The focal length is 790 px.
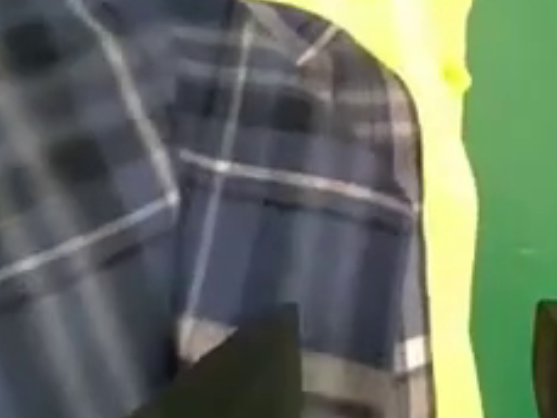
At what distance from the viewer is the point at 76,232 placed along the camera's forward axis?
0.389 feet

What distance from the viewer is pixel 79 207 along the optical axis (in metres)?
0.119

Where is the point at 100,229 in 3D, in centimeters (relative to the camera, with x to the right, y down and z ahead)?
(-2.6, 0.3, 12.0)

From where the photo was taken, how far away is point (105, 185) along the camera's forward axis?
0.393 feet

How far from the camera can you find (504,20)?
224 millimetres

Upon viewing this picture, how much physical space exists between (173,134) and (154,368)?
3.7 centimetres

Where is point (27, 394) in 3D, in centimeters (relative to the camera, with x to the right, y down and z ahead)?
(-3.6, 2.7, 11.8)

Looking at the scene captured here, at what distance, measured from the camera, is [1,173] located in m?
0.115

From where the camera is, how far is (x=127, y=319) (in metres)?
0.123

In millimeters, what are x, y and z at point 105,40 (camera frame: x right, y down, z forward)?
(-25, -25, 119)

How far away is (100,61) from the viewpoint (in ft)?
0.389

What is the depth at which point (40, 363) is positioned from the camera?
0.388 ft

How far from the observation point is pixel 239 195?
0.434ft
